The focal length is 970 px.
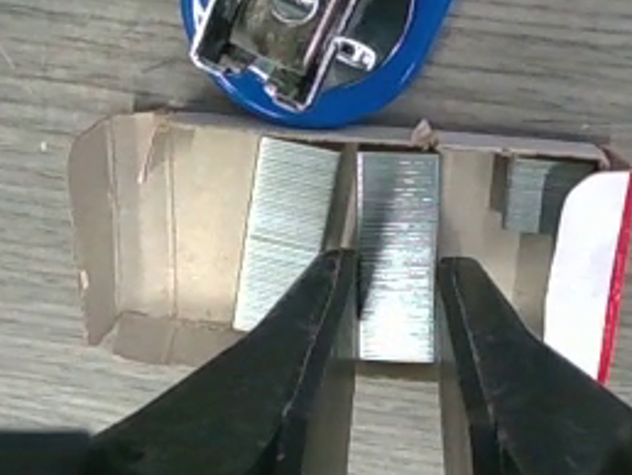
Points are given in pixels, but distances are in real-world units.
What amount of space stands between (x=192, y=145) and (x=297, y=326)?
0.164ft

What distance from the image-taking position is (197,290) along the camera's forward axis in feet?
0.536

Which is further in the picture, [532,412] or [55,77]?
[55,77]

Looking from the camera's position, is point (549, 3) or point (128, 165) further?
point (128, 165)

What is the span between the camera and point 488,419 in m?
0.084

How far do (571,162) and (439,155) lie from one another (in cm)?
2.0

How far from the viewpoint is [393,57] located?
0.437 feet

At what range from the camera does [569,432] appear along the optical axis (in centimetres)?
8.0

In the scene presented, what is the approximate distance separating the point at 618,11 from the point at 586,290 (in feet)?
0.138

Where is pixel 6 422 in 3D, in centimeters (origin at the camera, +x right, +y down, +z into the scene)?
(-5.6, 3.3, 18.4)

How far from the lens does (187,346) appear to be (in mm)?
167

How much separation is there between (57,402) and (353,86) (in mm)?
84

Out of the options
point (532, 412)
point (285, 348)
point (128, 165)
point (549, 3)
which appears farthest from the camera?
point (128, 165)

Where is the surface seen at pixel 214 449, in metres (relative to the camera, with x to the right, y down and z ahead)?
(-0.008, 0.017, 0.078)

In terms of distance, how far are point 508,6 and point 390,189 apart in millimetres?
32

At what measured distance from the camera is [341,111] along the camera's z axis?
140 mm

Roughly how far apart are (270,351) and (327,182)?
0.155 feet

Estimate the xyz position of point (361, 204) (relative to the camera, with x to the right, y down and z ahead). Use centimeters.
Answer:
(0.7, -0.5, 14.0)

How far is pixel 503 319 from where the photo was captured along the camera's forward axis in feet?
0.369

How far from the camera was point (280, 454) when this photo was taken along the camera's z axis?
77 mm

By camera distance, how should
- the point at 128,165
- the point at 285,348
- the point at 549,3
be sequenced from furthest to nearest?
1. the point at 128,165
2. the point at 549,3
3. the point at 285,348

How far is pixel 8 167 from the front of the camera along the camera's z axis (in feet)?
0.529

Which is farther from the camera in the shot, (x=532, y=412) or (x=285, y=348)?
(x=285, y=348)
